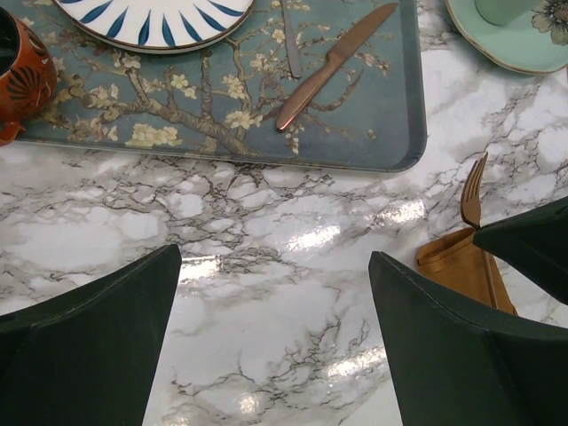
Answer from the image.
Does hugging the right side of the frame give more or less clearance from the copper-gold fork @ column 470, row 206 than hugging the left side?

Less.

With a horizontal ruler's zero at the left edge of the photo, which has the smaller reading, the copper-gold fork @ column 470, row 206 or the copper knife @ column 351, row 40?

The copper knife.

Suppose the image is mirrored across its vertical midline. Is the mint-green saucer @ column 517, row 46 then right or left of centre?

Left.

